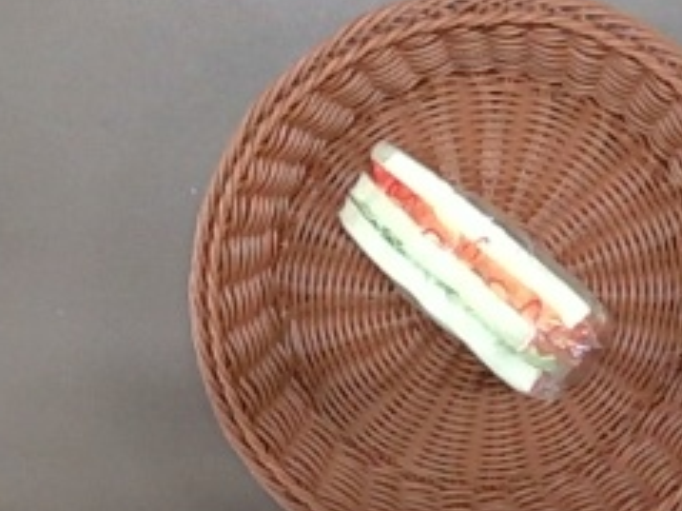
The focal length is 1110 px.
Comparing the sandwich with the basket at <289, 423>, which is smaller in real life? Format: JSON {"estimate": "sandwich"}
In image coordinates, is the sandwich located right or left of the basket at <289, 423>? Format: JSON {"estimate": "right"}
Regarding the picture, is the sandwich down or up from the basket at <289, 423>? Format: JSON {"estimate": "up"}
